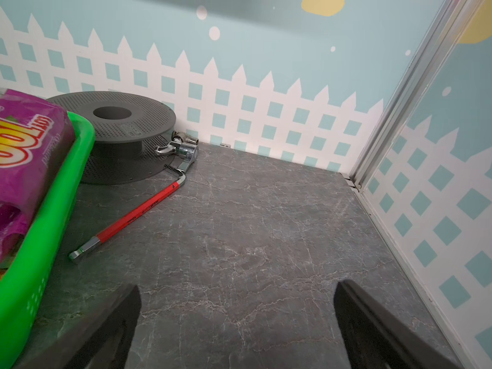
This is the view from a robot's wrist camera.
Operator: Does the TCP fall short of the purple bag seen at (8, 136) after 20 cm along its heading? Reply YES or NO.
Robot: NO
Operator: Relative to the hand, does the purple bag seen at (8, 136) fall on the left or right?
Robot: left
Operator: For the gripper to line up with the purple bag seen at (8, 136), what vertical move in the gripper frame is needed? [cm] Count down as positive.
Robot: -4.9
